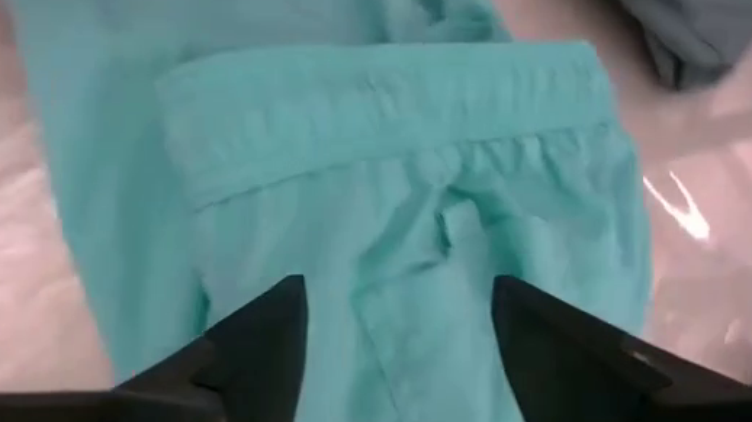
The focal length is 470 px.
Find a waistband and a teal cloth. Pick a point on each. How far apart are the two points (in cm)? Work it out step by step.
Waistband: pixel (280, 112), depth ≈ 17.6 cm
Teal cloth: pixel (399, 170), depth ≈ 19.5 cm
Gap in the image plane ≈ 5.0 cm
Depth gap = 19.5 − 17.6 = 1.9 cm
Distance = √(gap in the image plane² + depth gap²) = √(5.0² + 1.9²) = 5.3 cm
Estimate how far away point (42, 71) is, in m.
0.20
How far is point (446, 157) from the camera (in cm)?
20.5
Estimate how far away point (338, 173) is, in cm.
18.3
